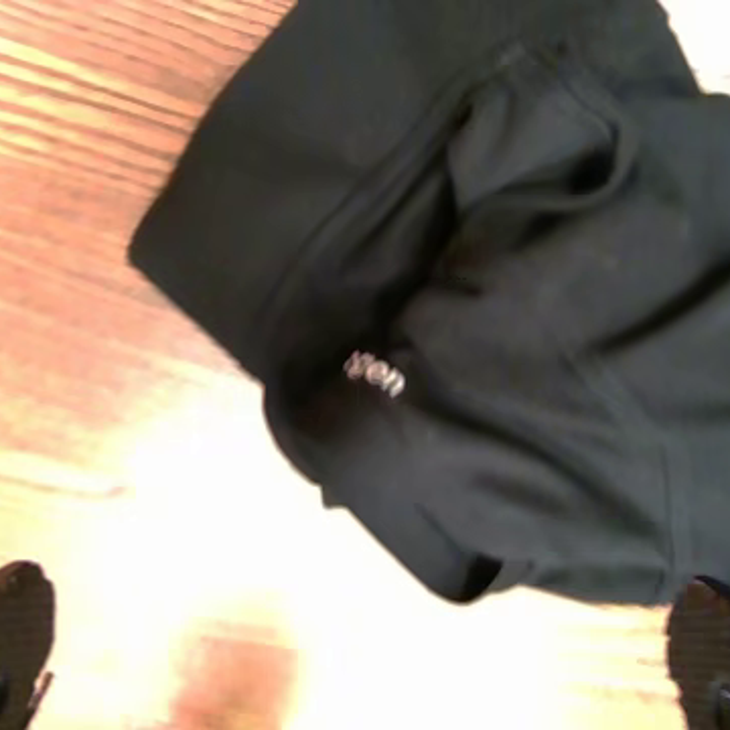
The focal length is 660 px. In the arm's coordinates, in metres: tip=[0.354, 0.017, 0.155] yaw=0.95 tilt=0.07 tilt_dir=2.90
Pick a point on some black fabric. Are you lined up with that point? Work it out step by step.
Black fabric: at (473, 201)
Going straight down, the gripper lands at: (375, 290)
Offset right in the image ~ 0.034 m
Offset up in the image ~ 0.034 m
Image right, in the arm's axes = (cos(yaw), sin(yaw)) = (cos(0.95), sin(0.95)) = (0.582, 0.813)
Image up, in the arm's axes = (-sin(yaw), cos(yaw)) = (-0.813, 0.582)
Move = offset right * image right + offset up * image up = 0.034 * (0.582, 0.813) + 0.034 * (-0.813, 0.582) = (-0.008, 0.047) m
New position = tip + move = (0.354, 0.017) + (-0.008, 0.047) = (0.346, 0.064) m
Distance to move = sqrt((-0.008)**2 + 0.047**2) = 0.048 m
Lined up (within 0.02 m)? 0.048 >= 0.02, so no
